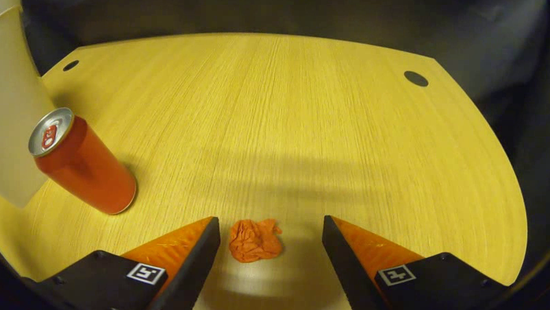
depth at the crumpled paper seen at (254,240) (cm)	17.0
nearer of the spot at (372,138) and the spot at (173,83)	spot at (372,138)
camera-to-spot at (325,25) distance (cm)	36.4
